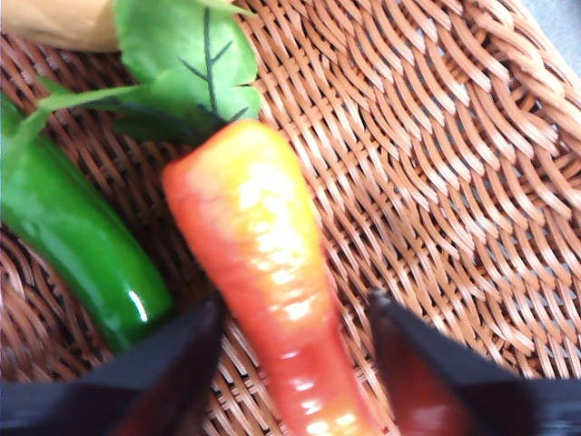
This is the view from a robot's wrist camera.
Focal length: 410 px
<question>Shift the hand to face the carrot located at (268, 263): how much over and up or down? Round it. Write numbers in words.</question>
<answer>Left by one centimetre, then up by two centimetres</answer>
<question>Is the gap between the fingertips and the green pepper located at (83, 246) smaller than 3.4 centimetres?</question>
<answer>No</answer>
